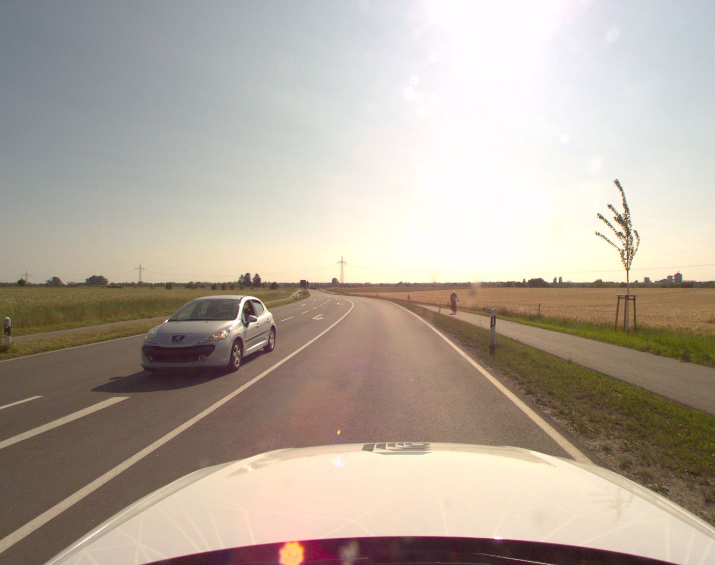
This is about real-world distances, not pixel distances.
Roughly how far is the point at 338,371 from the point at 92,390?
3998mm

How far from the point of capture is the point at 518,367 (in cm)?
749

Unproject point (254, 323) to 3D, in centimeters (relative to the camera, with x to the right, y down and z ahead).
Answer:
(-224, 91, 945)

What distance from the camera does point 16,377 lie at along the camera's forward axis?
8.63 m

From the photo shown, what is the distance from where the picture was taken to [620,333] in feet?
49.2

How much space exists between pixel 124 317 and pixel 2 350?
1534 cm

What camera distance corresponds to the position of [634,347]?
39.5 ft

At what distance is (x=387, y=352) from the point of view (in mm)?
9833

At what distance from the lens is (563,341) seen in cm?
1350

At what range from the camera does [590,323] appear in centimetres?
2014

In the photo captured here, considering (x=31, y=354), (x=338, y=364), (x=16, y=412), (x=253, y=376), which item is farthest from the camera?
(x=31, y=354)

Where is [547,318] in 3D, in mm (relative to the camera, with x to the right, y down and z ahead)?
(10904, 1984, 22711)

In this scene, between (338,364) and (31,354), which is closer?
(338,364)

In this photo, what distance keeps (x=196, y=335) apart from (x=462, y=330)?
9.22 m

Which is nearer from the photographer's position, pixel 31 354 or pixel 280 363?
pixel 280 363

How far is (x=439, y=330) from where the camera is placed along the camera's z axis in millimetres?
14566

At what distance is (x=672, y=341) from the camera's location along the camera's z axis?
506 inches

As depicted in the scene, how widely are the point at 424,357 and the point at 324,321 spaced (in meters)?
11.8

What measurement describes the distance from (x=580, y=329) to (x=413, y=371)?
1339 centimetres

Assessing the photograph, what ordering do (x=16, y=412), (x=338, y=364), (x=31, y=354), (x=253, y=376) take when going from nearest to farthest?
(x=16, y=412), (x=253, y=376), (x=338, y=364), (x=31, y=354)

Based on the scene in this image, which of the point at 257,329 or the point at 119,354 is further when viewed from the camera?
the point at 119,354

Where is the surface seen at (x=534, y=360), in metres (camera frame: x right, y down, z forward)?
(3.66, 1.57, 8.20)

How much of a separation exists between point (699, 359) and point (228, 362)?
1124 cm
